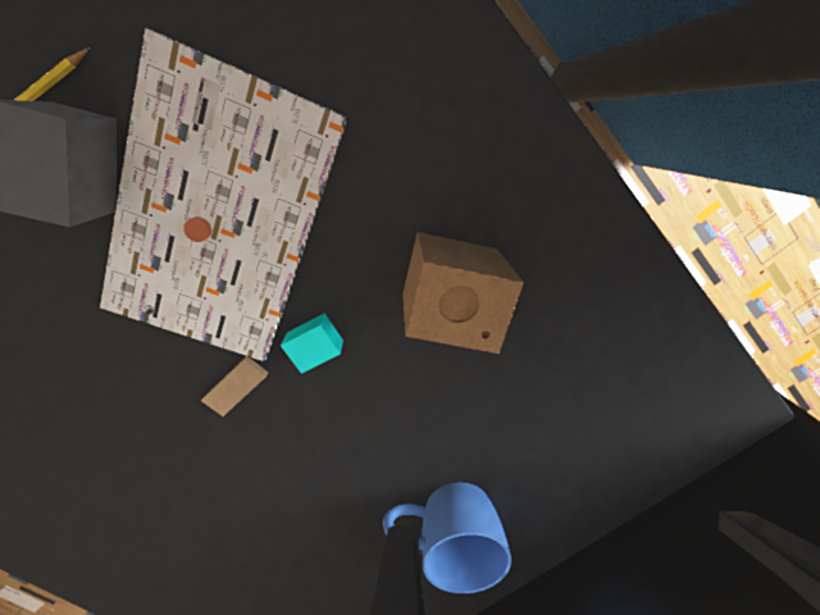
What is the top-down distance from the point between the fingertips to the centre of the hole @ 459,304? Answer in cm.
2
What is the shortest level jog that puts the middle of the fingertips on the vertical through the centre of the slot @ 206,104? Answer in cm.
19
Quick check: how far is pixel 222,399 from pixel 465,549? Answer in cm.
29
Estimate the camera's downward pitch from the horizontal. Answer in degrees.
67
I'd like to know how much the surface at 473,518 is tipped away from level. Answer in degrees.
88
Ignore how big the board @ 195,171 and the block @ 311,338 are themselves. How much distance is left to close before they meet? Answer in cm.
1
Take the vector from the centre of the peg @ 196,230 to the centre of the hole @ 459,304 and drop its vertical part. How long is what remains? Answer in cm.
19
